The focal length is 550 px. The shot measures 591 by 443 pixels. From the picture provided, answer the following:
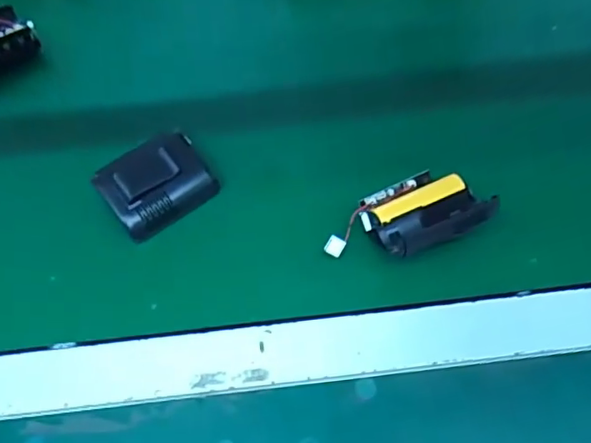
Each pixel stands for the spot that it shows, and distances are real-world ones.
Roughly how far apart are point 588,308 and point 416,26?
2.626 ft

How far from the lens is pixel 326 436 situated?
34.0cm

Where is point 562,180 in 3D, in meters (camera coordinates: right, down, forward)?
(0.475, -0.073, 0.981)

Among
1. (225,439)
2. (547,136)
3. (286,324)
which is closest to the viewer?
(225,439)

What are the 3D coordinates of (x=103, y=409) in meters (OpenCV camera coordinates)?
(-0.122, 0.120, 0.353)

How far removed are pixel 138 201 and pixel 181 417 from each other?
160 mm

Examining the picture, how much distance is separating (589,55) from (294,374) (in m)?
0.841

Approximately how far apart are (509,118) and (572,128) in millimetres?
106

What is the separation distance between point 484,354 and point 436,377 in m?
0.036

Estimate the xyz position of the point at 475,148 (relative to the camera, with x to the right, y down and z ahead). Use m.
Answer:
(0.337, -0.137, 1.033)

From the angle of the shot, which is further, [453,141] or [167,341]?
[453,141]

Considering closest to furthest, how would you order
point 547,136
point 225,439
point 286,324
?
point 225,439 → point 286,324 → point 547,136

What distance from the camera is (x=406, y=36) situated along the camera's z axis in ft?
3.470

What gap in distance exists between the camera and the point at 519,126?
100.3cm

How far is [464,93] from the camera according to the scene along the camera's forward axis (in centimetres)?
102.3

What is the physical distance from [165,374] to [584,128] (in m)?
0.862

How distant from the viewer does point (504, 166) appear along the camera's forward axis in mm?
1028

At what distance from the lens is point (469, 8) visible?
101.4 centimetres

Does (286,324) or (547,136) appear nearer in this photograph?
(286,324)

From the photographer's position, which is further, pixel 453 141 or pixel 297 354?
pixel 453 141

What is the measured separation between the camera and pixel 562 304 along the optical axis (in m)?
0.380

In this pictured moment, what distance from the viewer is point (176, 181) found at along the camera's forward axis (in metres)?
0.423

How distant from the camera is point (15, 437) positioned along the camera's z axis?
0.346 metres
